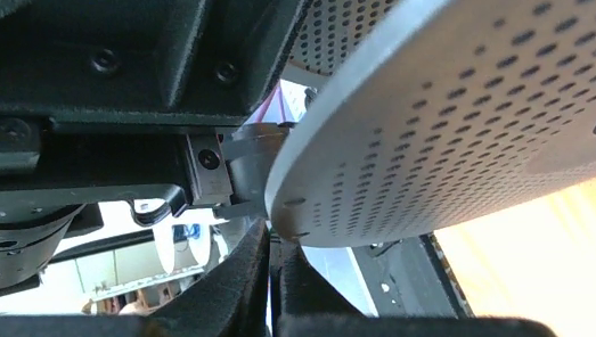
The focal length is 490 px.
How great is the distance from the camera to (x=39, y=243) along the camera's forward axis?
0.521 feet

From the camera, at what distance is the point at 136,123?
112 millimetres

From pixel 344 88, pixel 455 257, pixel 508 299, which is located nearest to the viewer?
pixel 344 88

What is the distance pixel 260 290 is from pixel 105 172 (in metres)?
0.052

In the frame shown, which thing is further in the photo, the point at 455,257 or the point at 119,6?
the point at 455,257

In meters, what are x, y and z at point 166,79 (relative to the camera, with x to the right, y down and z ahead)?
(-0.030, -0.021, 0.112)

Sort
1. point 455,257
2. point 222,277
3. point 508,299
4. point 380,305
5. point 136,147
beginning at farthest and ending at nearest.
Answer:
1. point 380,305
2. point 455,257
3. point 508,299
4. point 136,147
5. point 222,277

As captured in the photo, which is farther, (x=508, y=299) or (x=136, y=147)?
(x=508, y=299)

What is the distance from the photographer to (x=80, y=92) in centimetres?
10.1

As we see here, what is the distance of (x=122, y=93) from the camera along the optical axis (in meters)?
0.107

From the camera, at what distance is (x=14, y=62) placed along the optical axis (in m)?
0.095

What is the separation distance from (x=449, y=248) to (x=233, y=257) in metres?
0.332

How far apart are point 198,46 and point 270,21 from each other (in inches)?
0.78

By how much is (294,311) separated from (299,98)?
54.8cm

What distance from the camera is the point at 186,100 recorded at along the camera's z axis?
115 mm

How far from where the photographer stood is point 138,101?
0.356 feet

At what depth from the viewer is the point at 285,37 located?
11.4 cm

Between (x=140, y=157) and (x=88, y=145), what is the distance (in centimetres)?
1.3

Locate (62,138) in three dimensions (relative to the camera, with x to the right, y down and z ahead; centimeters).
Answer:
(-5.6, -0.7, 11.6)

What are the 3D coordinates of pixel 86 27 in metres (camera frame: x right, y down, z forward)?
(-0.044, -0.029, 0.102)

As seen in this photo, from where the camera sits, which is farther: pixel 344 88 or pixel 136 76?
pixel 136 76

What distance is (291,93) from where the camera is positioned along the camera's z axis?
0.628 meters
